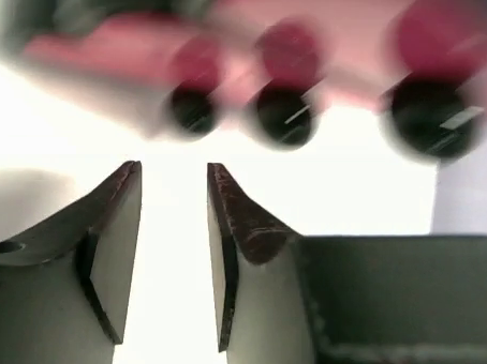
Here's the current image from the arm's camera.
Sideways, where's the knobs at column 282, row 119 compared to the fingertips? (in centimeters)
4.4cm to the right.
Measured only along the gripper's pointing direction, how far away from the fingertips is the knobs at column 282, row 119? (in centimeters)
2.9cm.
